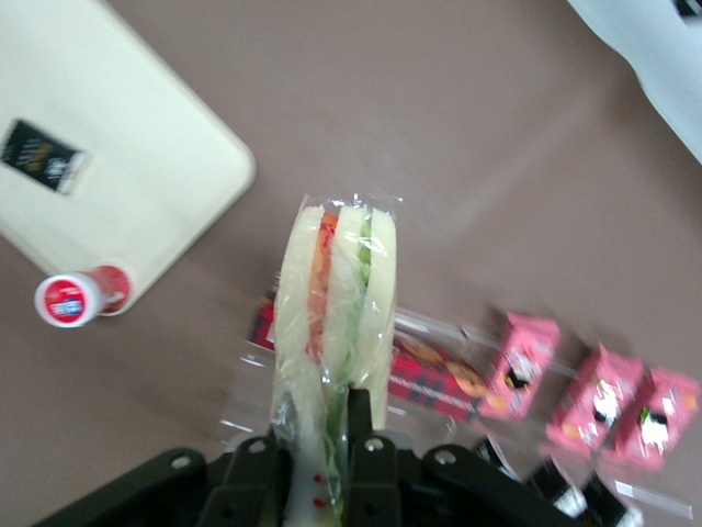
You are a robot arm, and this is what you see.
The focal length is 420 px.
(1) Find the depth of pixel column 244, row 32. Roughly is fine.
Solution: 47 cm
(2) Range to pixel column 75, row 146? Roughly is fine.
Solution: 48 cm
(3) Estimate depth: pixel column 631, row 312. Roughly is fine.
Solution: 52 cm
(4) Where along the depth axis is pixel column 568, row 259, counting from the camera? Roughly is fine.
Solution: 51 cm
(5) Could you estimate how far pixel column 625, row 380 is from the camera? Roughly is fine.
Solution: 47 cm
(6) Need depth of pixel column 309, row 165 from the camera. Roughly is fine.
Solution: 49 cm
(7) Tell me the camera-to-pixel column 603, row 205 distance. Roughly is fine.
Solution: 51 cm
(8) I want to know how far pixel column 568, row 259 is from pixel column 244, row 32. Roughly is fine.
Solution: 46 cm
